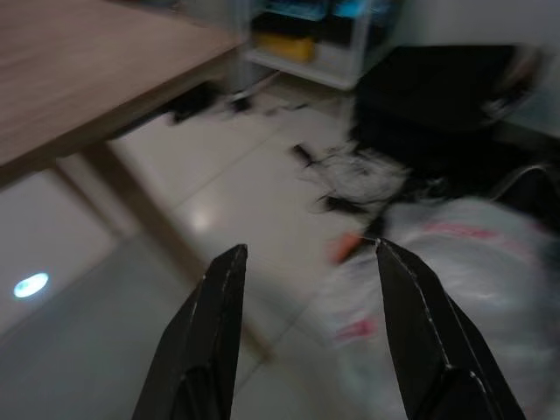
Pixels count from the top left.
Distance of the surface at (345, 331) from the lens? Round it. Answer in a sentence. The estimated depth of the surface at (345, 331) from the camera is 80 centimetres.
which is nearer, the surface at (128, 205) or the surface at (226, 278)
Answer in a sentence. From the camera's viewpoint, the closer of the surface at (128, 205) and the surface at (226, 278) is the surface at (226, 278).
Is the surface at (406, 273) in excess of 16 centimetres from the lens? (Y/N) N
